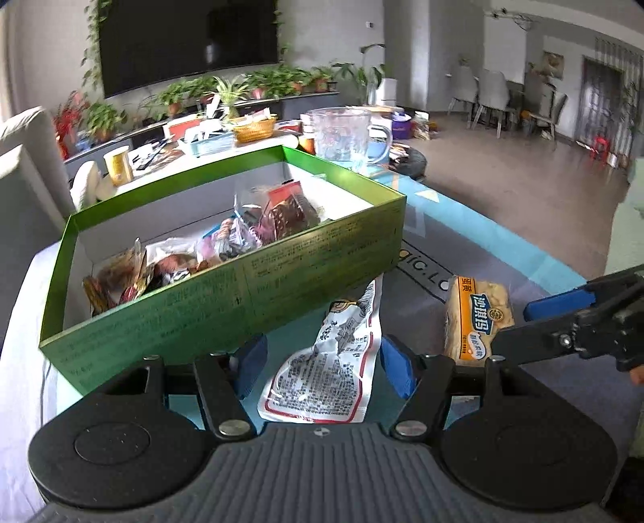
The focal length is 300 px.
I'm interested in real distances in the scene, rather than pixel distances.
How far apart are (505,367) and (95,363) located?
0.201 meters

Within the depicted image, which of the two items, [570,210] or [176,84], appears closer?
[570,210]

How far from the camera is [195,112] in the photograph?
6.721 ft

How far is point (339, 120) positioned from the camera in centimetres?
36.4

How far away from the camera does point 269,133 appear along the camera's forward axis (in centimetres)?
102.9

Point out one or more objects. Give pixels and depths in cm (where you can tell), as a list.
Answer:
- yellow cake packet [478, 318]: 16.2 cm
- glass jug [343, 136]

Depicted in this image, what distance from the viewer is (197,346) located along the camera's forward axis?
175mm

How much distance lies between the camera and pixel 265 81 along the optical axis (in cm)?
223.5

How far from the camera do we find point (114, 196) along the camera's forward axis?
10.32 inches

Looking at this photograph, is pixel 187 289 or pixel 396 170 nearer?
pixel 187 289

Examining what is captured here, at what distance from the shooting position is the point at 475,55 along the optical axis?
141.34 inches

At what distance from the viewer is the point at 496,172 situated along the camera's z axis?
2.044 meters

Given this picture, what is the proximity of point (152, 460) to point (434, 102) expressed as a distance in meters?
4.730

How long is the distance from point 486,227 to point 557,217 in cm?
180.6

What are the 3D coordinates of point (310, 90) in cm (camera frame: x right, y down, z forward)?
(-10.6, -167.2, 247.5)

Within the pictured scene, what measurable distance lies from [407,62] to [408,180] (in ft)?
13.702

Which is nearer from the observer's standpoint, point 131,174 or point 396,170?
point 131,174

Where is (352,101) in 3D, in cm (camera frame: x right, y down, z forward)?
(34.2, -182.4, 292.3)
